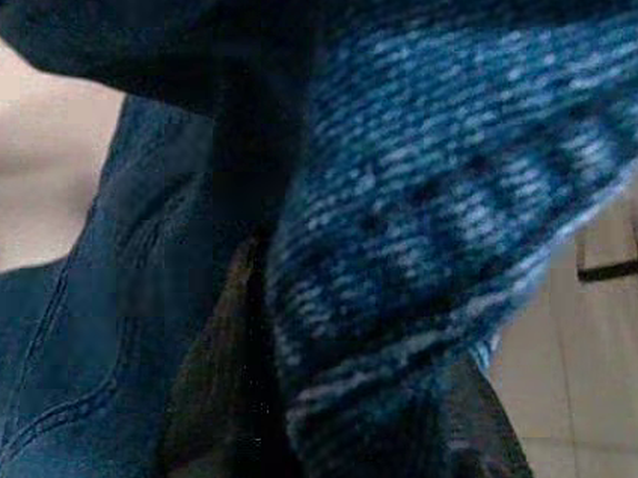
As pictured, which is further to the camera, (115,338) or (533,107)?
(115,338)

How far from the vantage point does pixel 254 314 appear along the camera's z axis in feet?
0.23

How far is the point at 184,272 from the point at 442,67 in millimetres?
71

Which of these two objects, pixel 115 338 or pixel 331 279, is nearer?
pixel 331 279

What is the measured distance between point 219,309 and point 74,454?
3.23 inches

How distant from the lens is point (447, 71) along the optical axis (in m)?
0.06

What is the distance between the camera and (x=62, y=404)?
0.473 feet

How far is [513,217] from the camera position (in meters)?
0.06

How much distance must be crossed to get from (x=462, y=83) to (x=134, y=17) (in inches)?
1.41

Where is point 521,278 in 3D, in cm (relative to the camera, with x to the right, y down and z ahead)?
(1.9, 0.4, 6.1)

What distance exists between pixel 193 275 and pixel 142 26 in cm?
5.6

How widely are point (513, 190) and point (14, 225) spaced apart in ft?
2.31

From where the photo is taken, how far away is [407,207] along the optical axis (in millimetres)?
56

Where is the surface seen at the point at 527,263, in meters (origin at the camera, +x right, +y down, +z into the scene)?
(0.020, 0.002, 0.062)

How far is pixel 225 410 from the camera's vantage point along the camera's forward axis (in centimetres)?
6.3

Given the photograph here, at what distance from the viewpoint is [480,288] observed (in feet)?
0.19

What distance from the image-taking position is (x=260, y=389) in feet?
0.21

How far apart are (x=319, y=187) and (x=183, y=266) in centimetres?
6.0

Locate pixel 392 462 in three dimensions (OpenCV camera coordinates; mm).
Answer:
(7, 21, 60)

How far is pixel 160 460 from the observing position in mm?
69

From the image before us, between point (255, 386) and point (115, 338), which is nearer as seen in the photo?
point (255, 386)
